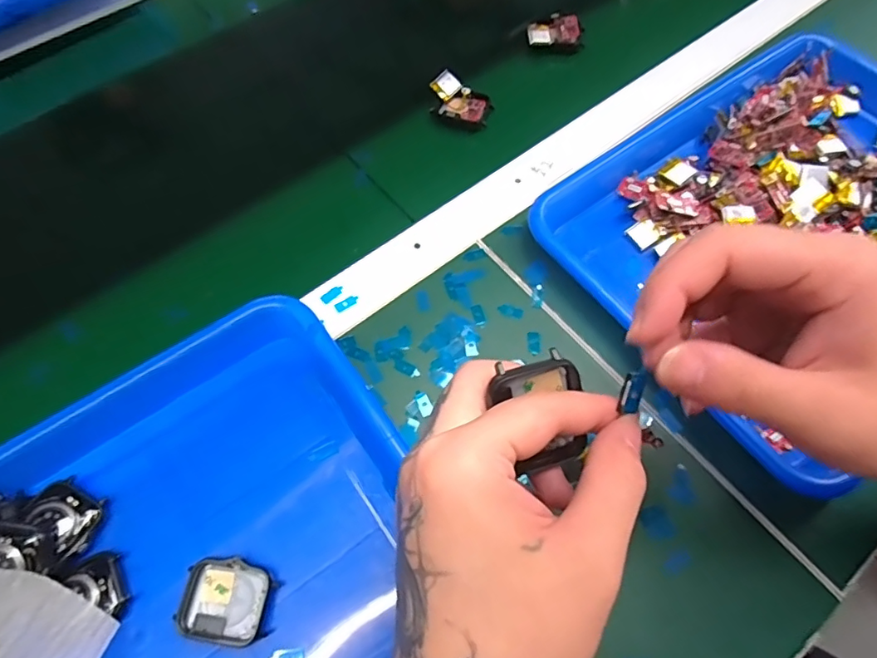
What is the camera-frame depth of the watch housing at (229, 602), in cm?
27.2
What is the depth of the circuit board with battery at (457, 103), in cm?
43.9
